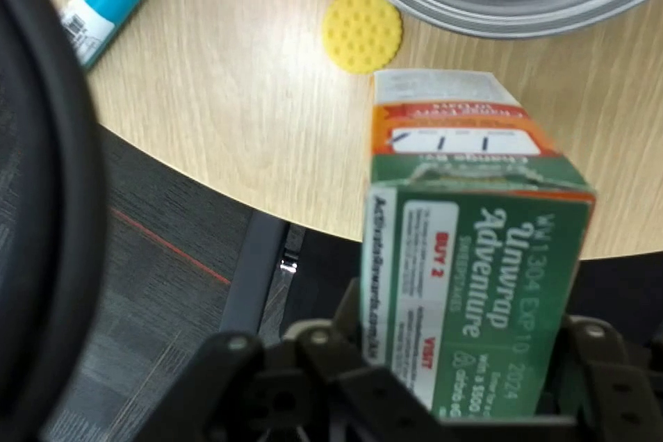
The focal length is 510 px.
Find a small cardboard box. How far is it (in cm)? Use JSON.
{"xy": [482, 199], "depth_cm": 10.7}
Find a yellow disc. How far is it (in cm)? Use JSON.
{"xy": [362, 20], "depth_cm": 30.1}
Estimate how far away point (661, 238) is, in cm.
35.2
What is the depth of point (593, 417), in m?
0.094
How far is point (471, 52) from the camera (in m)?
0.307
